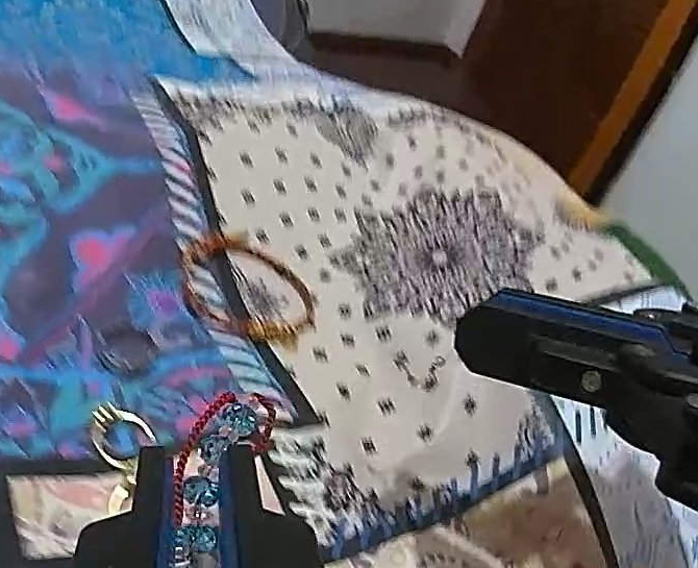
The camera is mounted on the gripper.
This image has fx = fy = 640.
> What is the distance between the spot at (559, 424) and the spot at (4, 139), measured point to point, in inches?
10.4 inches
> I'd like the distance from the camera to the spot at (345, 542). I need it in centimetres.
Looks like 19.7 centimetres.
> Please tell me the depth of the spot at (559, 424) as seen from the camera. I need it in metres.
About 0.244 metres.
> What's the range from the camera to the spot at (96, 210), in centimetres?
It's 25.2 centimetres away.
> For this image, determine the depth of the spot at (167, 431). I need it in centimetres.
Looks like 20.4 centimetres.
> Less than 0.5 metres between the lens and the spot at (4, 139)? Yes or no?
Yes
